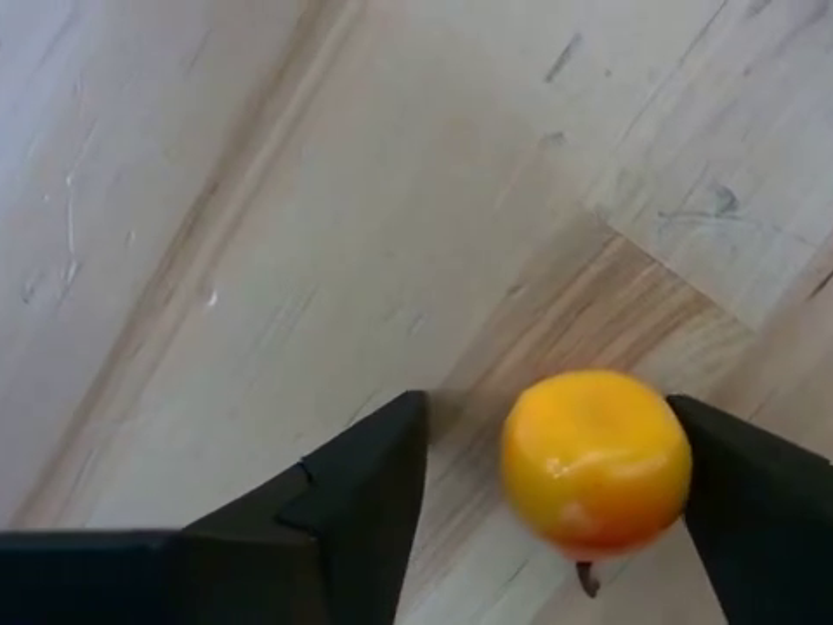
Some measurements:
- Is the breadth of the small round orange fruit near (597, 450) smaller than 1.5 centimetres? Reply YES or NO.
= NO
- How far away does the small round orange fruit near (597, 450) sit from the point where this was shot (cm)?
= 7.8
